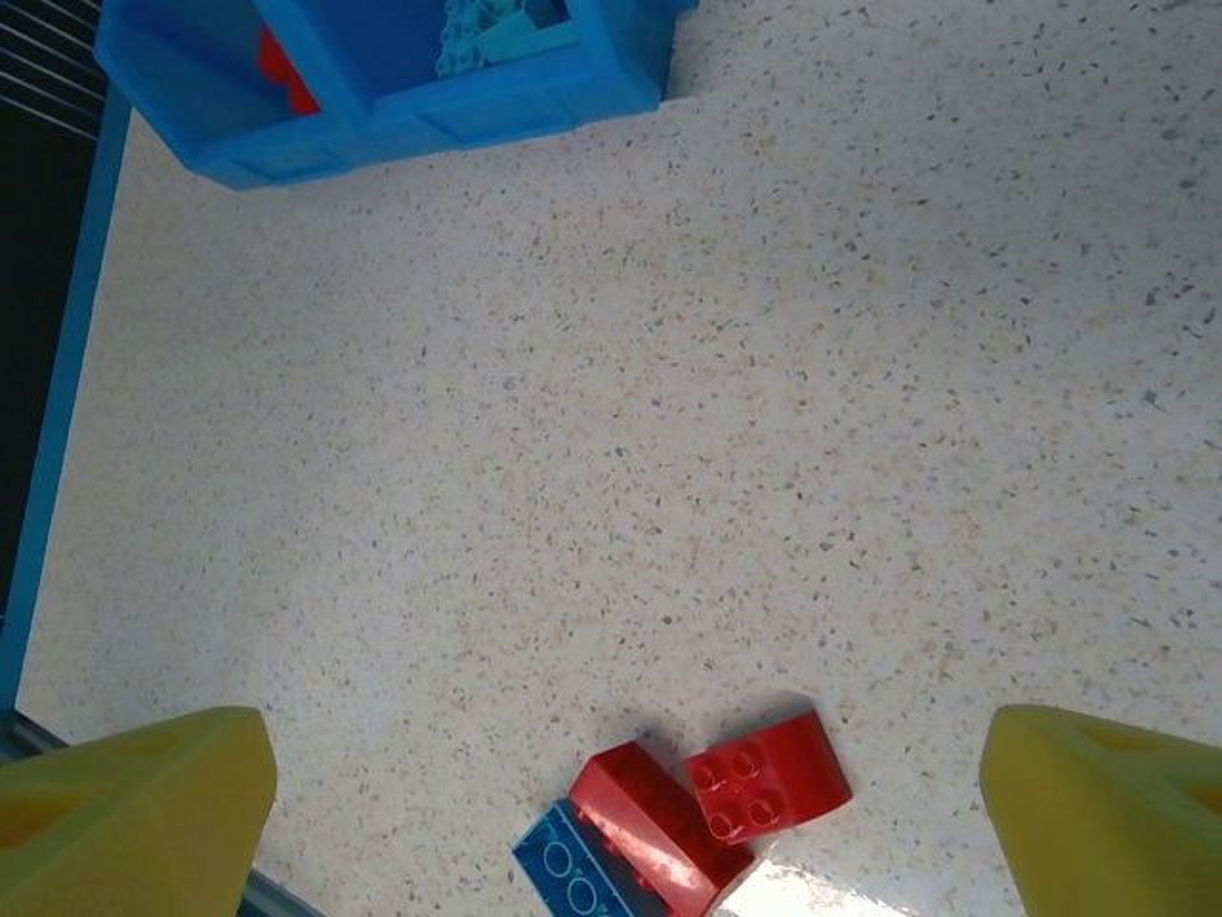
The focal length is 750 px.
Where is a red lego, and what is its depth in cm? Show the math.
Location: (770, 782)
Edges: (702, 806), (834, 756)
Size in the image = sqrt((834 - 702)**2 + (806 - 756)**2) = 141 px
True size ~ 5.0 cm
Distance from the camera = focal length * true size / size in the image = 750 * 5.0 / 141 = 26.6 cm
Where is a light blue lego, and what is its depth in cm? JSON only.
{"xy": [579, 879], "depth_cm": 28.5}
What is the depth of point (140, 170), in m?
0.594
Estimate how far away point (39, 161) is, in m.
0.630
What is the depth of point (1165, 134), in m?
0.234
